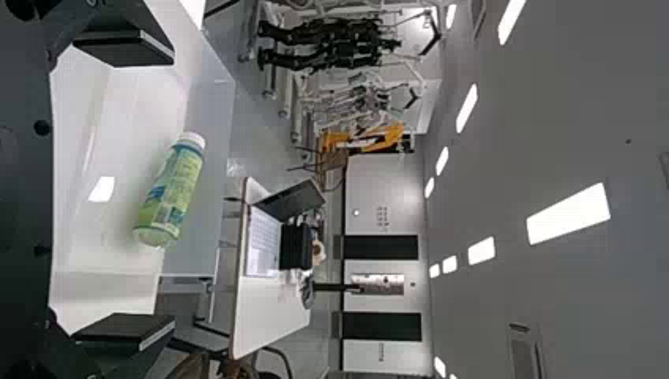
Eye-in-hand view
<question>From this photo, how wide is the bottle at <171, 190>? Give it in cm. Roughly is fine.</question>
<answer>5 cm</answer>
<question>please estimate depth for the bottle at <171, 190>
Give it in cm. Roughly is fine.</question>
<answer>45 cm</answer>
